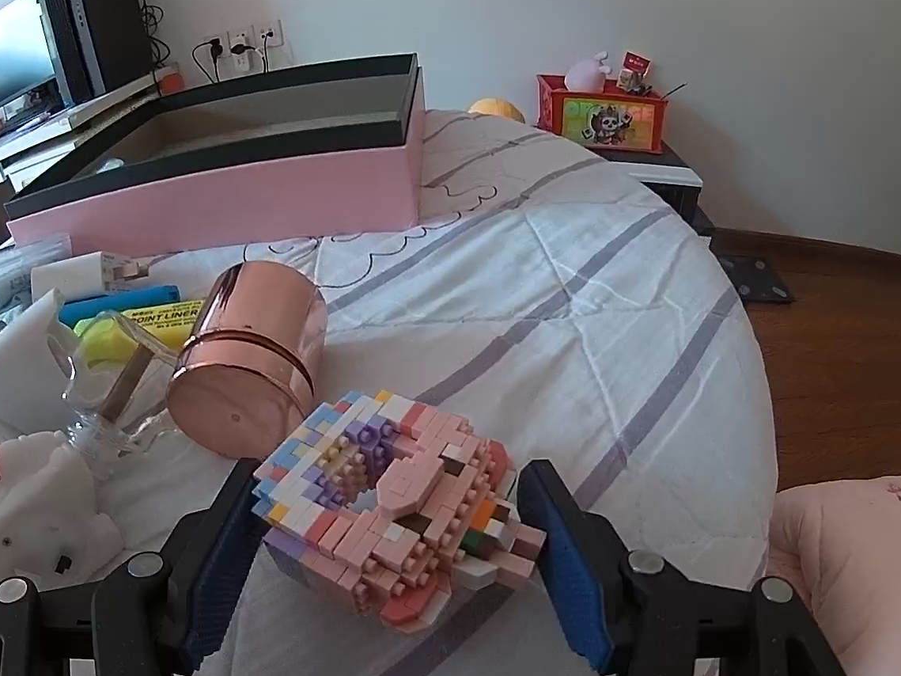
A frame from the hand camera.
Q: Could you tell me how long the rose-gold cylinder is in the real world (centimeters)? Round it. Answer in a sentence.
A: Measured end to end, the rose-gold cylinder is approximately 7 cm.
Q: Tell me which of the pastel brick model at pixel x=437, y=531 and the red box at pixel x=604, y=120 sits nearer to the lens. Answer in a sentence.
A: Looking at the pastel brick model at pixel x=437, y=531 and the red box at pixel x=604, y=120, what sits nearer the lens is the pastel brick model.
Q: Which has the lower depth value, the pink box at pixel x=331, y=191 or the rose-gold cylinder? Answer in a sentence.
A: Measured from the camera, the closer of the pink box at pixel x=331, y=191 and the rose-gold cylinder is the rose-gold cylinder.
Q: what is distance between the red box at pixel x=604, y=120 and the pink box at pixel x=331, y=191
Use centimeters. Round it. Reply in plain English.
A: Straight-line distance, the red box at pixel x=604, y=120 to the pink box at pixel x=331, y=191: 113 cm.
